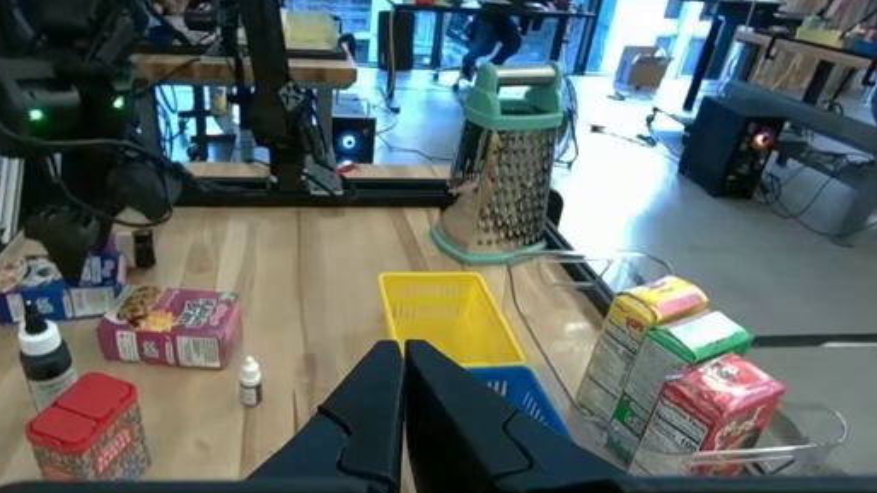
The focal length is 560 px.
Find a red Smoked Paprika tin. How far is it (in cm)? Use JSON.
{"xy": [84, 434], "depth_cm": 35.5}
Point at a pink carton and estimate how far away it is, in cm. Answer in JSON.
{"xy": [168, 326], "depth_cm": 51.6}
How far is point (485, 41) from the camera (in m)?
3.732
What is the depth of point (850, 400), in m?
1.850
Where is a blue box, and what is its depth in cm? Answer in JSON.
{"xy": [28, 278], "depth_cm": 55.1}
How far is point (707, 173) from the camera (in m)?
3.160
